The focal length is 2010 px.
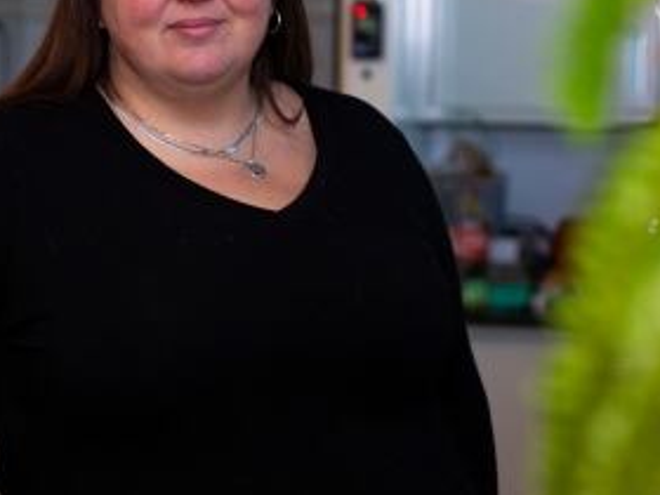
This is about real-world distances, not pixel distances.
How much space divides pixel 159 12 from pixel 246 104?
154 mm

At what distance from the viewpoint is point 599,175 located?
623 millimetres

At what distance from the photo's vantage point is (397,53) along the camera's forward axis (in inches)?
206

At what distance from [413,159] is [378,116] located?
0.19ft

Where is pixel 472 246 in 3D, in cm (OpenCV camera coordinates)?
(36, 0, 513)

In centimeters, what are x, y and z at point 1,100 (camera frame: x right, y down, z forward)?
(-29, -13, 179)

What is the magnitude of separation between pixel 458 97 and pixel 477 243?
418 millimetres

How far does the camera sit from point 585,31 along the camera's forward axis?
1.92 feet

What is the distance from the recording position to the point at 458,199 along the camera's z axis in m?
5.42

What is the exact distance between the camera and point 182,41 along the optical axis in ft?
5.79

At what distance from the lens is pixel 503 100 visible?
529 centimetres

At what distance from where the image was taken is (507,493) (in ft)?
15.8

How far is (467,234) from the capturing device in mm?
5159

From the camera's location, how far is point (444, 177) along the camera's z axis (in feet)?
17.9

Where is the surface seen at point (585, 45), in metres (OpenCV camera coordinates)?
(0.07, -0.06, 0.59)

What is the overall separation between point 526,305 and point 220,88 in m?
3.20
